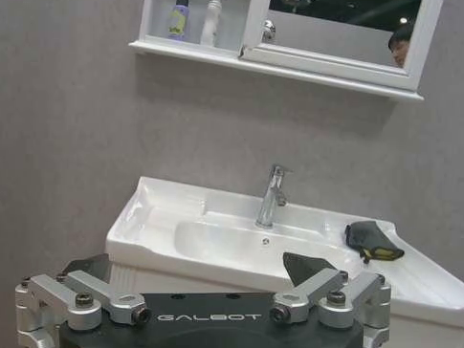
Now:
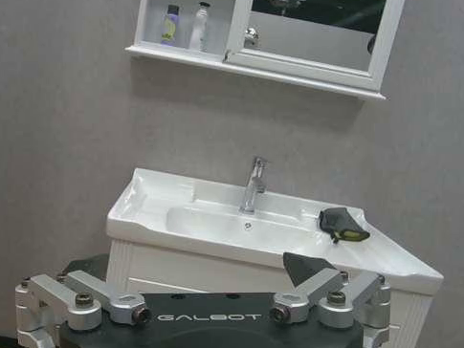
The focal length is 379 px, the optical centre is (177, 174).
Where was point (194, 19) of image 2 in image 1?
[206, 11]
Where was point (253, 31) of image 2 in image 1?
[270, 23]
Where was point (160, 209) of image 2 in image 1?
[168, 223]
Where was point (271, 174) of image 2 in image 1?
[291, 184]
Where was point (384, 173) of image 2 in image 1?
[417, 183]
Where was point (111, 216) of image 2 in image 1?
[112, 237]
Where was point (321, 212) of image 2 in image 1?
[348, 227]
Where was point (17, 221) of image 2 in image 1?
[12, 233]
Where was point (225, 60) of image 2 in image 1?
[241, 57]
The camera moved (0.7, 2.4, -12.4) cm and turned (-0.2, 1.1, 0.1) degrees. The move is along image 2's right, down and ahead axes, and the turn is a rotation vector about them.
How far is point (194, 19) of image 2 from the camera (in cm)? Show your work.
In image 1: (206, 11)
Lens distortion: small
Without the rotation = (206, 11) rotated by (0.2, -1.1, -0.1) degrees = (198, 10)
Disparity in y = 10 - 19 = -9 px, too small to triangulate
Depth ≈ 114.4 cm
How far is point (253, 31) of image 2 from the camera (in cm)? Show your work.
In image 1: (270, 23)
Lens distortion: small
Without the rotation = (270, 23) rotated by (0.2, -1.1, -0.1) degrees = (262, 22)
Disparity in x = 262 - 253 = 9 px, too small to triangulate
Depth ≈ 113.3 cm
